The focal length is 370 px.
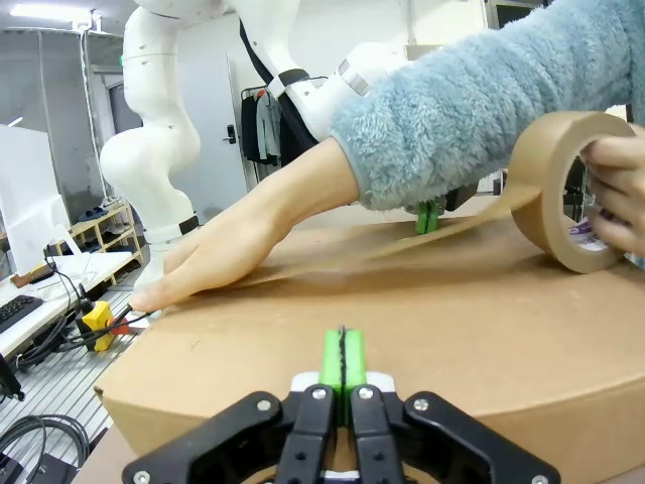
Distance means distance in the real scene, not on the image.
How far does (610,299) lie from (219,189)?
163.96 inches

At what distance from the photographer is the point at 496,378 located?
0.455 ft

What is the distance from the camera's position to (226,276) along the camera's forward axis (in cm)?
23.9

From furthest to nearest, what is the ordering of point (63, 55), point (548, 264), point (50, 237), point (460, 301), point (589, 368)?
point (63, 55) → point (50, 237) → point (548, 264) → point (460, 301) → point (589, 368)

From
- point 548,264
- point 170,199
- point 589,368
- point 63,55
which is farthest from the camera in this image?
point 63,55

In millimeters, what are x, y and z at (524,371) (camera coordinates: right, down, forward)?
(90, 54, 138)

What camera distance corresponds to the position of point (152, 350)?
190 millimetres

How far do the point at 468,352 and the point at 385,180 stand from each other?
13.0cm

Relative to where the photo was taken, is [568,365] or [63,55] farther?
[63,55]

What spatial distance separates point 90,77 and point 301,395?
3.895 meters

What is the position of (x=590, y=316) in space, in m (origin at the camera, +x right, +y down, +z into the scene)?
(0.150, 0.037, 0.161)

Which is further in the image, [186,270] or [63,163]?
[63,163]

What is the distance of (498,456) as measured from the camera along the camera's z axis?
7.1 cm

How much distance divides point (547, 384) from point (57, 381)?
757 mm

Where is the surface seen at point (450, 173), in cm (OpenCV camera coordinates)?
(9.0, -5.5, 24.0)

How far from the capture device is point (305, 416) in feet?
0.310

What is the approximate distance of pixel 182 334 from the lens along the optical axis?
205 millimetres

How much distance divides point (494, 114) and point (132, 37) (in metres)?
0.615

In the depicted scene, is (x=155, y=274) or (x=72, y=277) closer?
(x=155, y=274)

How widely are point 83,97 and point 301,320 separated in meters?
3.749

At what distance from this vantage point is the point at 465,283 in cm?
22.1

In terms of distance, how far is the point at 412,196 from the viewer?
0.823 ft

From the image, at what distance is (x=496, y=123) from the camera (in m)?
0.221
